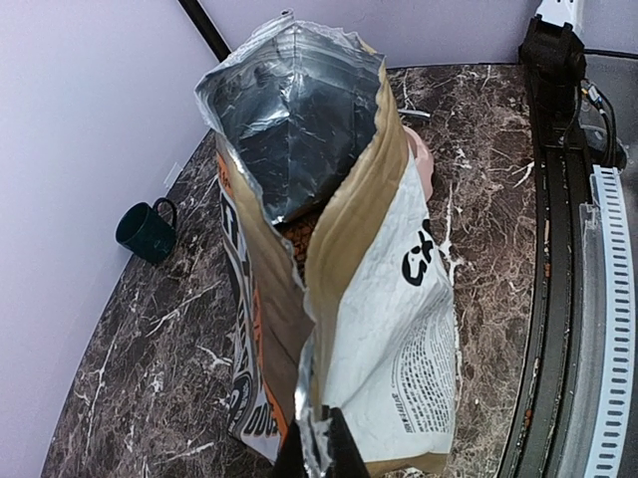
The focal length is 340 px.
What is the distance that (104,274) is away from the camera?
0.625 meters

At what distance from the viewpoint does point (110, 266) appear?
639mm

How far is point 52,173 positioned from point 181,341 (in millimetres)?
405

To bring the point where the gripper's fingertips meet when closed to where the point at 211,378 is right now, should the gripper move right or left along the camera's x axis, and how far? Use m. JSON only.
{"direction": "left", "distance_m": 0.135}

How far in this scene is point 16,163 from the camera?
17.51 inches

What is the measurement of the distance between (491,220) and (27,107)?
2.551 feet

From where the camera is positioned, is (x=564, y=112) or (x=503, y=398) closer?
(x=503, y=398)

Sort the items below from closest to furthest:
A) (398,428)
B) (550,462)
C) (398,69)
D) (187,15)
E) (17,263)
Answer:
(398,428) < (550,462) < (17,263) < (398,69) < (187,15)

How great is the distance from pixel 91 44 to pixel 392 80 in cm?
62.9

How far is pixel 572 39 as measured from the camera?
0.964ft

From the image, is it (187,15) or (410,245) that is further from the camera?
(187,15)

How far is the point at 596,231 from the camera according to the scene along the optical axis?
30.8cm

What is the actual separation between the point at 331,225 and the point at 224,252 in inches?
18.27

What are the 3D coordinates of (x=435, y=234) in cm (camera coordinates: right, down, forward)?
(15.5, -0.7, 40.7)

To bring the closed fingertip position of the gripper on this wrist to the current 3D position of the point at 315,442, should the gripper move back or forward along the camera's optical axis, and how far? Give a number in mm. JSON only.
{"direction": "back", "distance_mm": 21}

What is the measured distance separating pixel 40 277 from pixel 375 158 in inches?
26.25

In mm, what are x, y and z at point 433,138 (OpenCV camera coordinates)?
(190, -158, 494)

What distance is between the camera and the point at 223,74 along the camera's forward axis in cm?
16.5

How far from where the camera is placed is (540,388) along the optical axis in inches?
10.39

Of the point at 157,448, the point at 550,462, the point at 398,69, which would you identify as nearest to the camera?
the point at 550,462

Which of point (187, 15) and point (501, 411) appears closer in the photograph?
point (501, 411)

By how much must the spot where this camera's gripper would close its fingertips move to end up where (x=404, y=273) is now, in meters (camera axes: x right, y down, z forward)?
(0.032, -0.042, 0.030)

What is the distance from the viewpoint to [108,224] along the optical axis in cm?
62.9

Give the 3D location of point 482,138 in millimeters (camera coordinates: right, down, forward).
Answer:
(258, -152, 454)

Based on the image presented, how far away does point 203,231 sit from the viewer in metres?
0.592

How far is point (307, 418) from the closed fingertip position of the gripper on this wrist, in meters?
0.021

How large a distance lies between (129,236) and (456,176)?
56.7 centimetres
